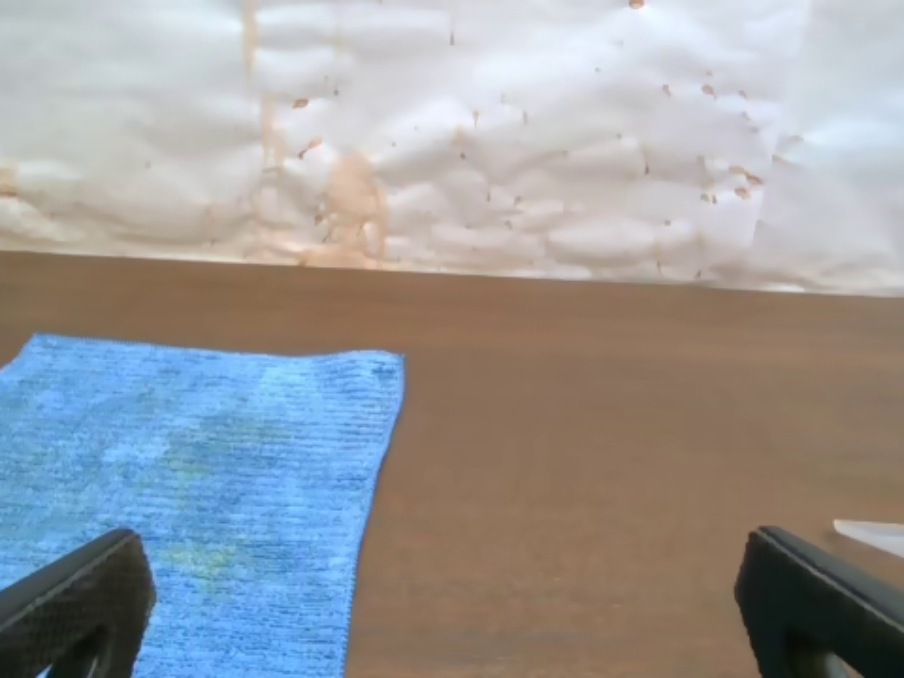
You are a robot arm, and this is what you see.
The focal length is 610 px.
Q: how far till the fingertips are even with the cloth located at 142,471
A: The forward offset of the cloth located at 142,471 from the gripper's fingertips along the gripper's axis is 19.7 cm.
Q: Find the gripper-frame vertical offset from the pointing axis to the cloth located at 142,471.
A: For the arm to point straight at the cloth located at 142,471, its up/down shift in gripper coordinates is 14.8 cm down.
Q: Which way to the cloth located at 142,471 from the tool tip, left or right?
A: Relative to my fingers, the cloth located at 142,471 is on my left.
